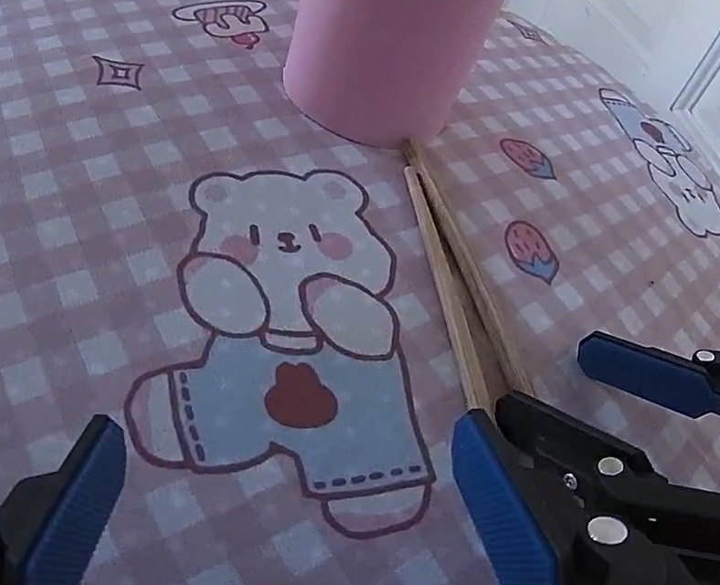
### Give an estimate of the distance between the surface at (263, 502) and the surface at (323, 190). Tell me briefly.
Taking depth into account, the surface at (263, 502) and the surface at (323, 190) are 12.0 centimetres apart.

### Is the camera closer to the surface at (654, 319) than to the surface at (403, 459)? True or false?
False

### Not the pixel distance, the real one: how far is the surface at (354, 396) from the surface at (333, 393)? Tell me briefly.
The 3D distance between the surface at (354, 396) and the surface at (333, 393) comes to 0.6 centimetres.

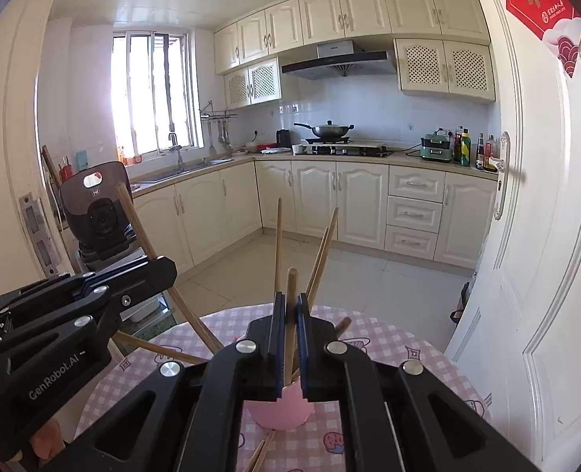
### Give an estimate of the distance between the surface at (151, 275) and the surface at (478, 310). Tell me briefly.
Taking depth into account, the surface at (151, 275) and the surface at (478, 310) are 83.5 centimetres apart.

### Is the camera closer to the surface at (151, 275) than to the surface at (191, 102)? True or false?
True

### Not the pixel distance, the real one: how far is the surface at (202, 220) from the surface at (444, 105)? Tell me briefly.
The 3D distance between the surface at (202, 220) and the surface at (444, 105) comes to 217.8 centimetres.

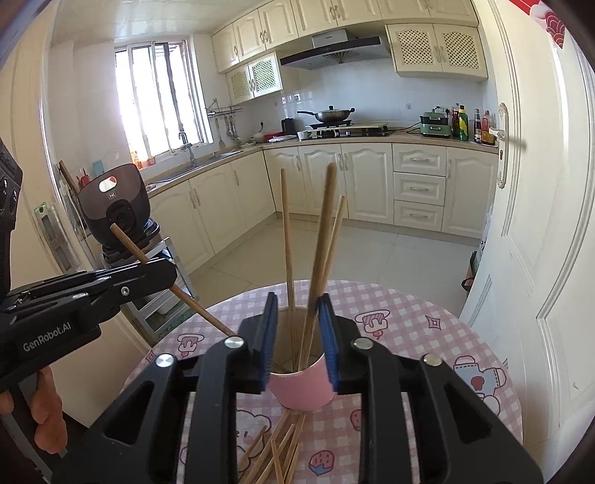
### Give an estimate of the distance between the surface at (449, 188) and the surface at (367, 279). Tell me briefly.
Taking depth into account, the surface at (449, 188) and the surface at (367, 279) are 87.8 centimetres apart.

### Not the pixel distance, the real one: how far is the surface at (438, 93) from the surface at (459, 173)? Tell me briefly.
The 3D distance between the surface at (438, 93) and the surface at (459, 173) comes to 80.6 centimetres.

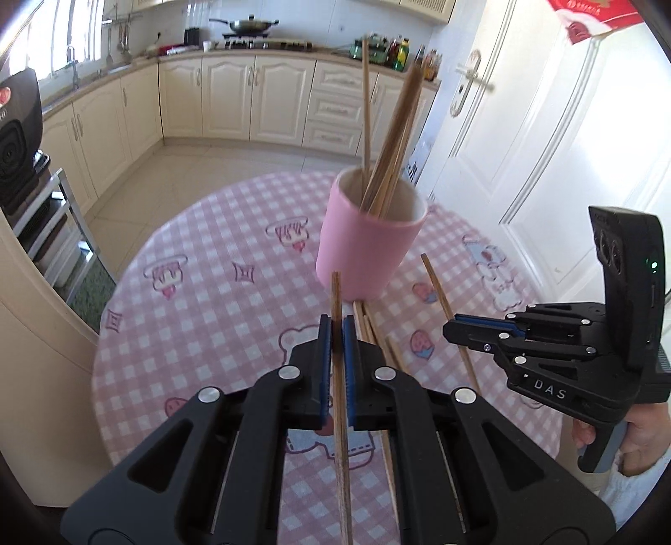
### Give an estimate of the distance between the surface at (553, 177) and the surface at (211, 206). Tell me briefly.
Taking depth into account, the surface at (553, 177) and the surface at (211, 206) are 61.6 centimetres apart.

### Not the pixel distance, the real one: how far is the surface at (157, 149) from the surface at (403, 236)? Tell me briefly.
The 3D distance between the surface at (157, 149) and the surface at (403, 236) comes to 223.0 centimetres.

